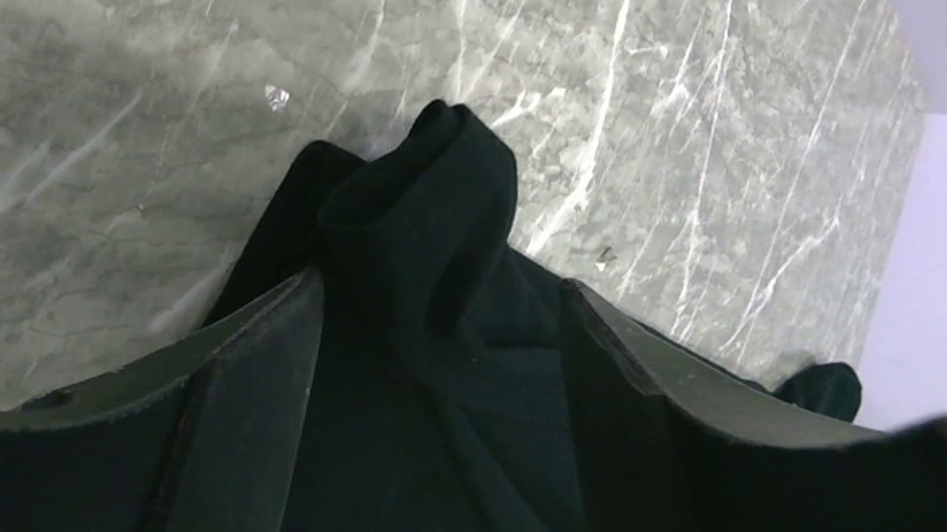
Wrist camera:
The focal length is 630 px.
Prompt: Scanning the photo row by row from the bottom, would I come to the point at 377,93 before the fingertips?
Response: no

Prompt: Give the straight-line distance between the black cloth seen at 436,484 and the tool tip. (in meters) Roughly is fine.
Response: 0.11 meters

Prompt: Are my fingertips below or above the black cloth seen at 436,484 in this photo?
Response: above

